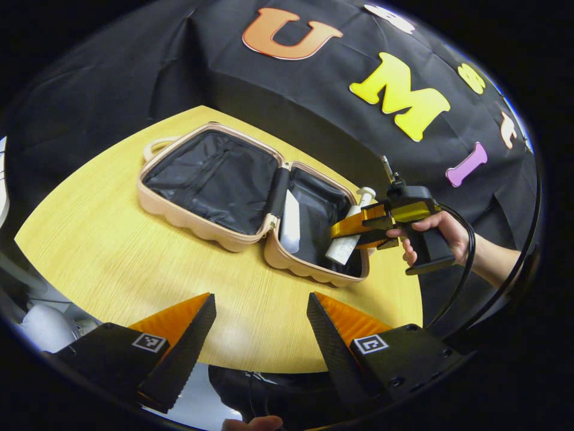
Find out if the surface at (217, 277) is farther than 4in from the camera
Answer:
Yes.
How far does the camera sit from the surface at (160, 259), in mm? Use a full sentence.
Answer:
The camera is separated from the surface at (160, 259) by 206mm.
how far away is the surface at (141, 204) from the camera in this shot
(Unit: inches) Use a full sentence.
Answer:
In this image, the depth of the surface at (141, 204) is roughly 8.5in.
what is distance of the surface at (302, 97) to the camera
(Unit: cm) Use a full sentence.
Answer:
Measured from the camera, the surface at (302, 97) is 50.6cm away.
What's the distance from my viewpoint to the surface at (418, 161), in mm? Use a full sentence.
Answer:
The camera sees the surface at (418, 161) at a depth of 604mm.
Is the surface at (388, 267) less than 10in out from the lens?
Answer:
No.
